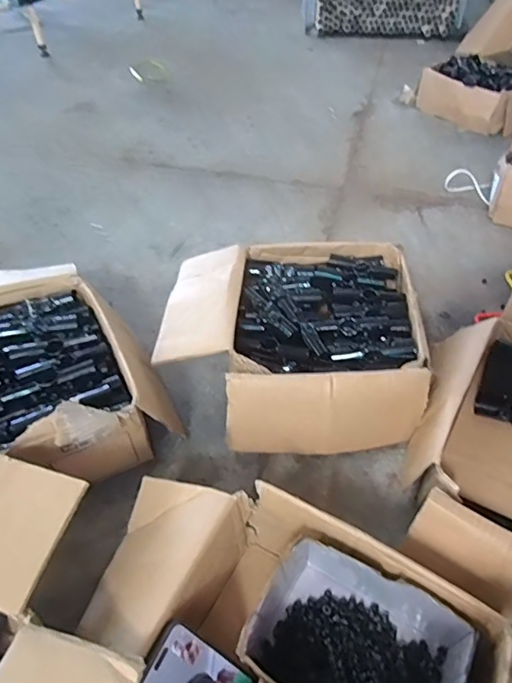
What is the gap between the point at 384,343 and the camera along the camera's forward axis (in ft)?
2.57

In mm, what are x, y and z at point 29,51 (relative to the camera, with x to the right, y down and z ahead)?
(-921, -1186, 2092)

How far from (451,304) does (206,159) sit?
0.88 m

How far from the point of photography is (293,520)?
0.59 m

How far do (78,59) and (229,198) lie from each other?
48.84 inches

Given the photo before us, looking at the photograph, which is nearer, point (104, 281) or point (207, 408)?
point (207, 408)

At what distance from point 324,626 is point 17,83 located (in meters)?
2.08

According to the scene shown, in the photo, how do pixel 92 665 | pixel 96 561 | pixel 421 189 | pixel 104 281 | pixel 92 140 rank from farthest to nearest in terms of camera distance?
pixel 92 140
pixel 421 189
pixel 104 281
pixel 96 561
pixel 92 665

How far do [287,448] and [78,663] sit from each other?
382 millimetres

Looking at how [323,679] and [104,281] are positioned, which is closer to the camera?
[323,679]

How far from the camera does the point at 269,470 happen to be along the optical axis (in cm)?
76.5

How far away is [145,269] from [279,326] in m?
0.44

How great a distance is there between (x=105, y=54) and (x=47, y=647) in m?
2.25

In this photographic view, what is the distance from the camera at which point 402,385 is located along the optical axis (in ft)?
2.37

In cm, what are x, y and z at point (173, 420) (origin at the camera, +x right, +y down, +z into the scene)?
(-12.7, 12.4, 77.9)

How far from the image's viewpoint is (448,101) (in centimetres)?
161.8

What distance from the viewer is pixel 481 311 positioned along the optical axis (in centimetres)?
95.8

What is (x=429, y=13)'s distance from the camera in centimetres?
229.5

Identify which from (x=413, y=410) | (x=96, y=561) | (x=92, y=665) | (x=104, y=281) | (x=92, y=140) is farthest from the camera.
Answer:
(x=92, y=140)

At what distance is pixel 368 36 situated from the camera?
2.33m

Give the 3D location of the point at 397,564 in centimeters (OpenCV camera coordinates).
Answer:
(15.8, 24.7, 53.2)

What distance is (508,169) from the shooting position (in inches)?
44.61

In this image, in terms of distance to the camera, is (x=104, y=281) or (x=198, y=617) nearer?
(x=198, y=617)
